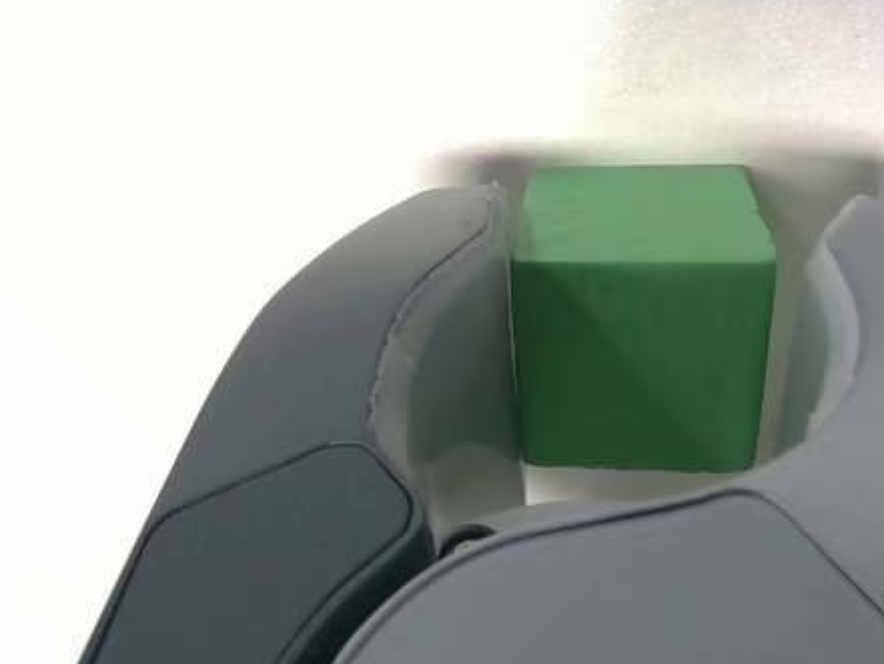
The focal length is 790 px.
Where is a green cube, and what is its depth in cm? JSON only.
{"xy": [644, 265], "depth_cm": 11.3}
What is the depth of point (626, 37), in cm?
13.7
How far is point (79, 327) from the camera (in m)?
0.184
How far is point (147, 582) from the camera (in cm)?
6.5
